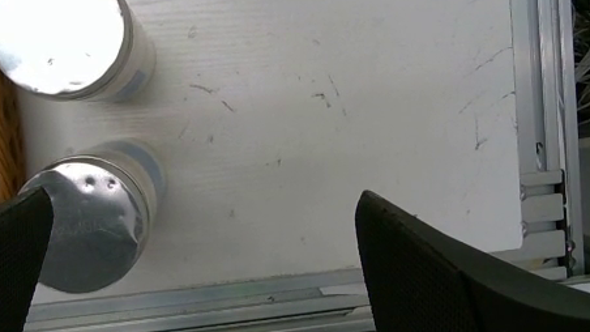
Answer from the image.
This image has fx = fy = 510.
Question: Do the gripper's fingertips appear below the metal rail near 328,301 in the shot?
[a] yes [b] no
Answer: b

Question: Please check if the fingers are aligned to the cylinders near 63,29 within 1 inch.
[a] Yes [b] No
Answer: b

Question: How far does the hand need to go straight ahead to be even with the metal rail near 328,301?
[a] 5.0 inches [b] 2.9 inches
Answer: b

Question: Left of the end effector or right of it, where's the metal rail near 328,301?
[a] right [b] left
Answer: a

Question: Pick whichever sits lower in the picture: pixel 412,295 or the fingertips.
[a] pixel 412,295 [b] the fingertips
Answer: a

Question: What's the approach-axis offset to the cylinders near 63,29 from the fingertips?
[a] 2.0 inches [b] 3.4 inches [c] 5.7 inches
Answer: b

